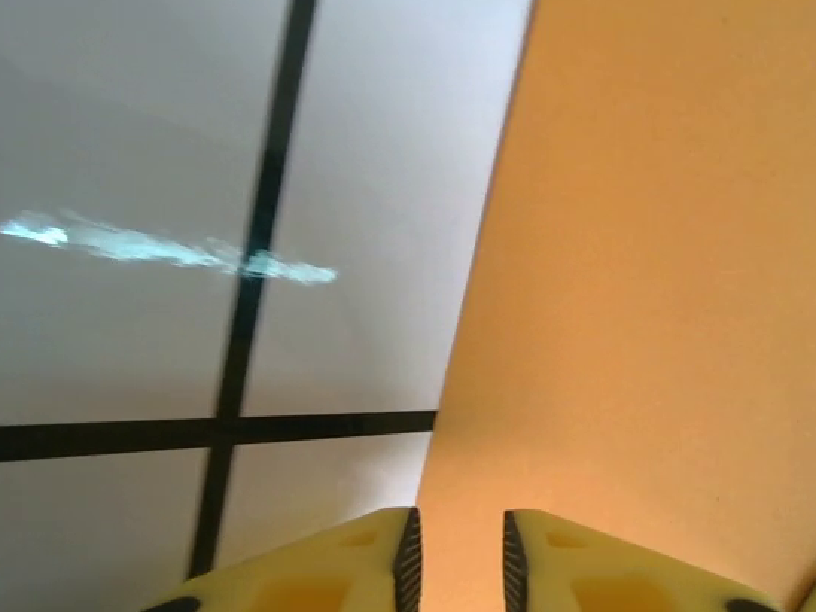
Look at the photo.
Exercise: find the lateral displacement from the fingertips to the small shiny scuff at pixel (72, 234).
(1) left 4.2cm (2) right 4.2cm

(1)

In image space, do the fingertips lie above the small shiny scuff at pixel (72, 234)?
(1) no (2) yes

(1)

